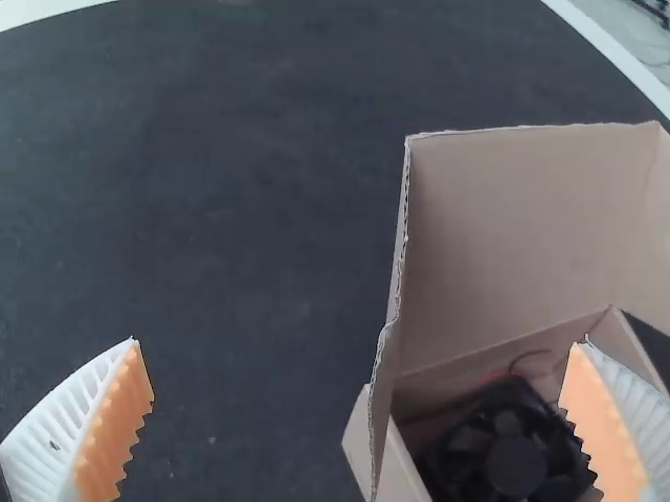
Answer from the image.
| pixel column 257, row 331 or pixel column 612, row 232 nearer camera | pixel column 612, row 232 |
| pixel column 551, row 298 depth from viewpoint (millimetres) | 328 |
| pixel column 197, row 367–pixel column 477, row 448 distance (millimetres) | 185 |
| closer one (pixel column 545, row 465, pixel column 369, row 22) | pixel column 545, row 465 |
| distance pixel column 369, row 22 to pixel column 257, row 331 (millimetres) | 479 |
| pixel column 197, row 367 range from camera (millimetres) | 358 |
